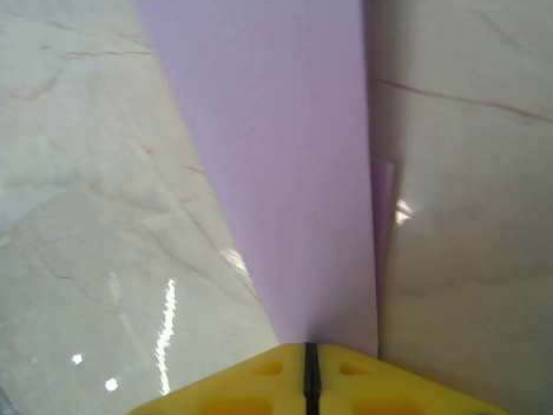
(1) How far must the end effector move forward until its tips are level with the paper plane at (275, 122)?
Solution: Looks like 0.010 metres.
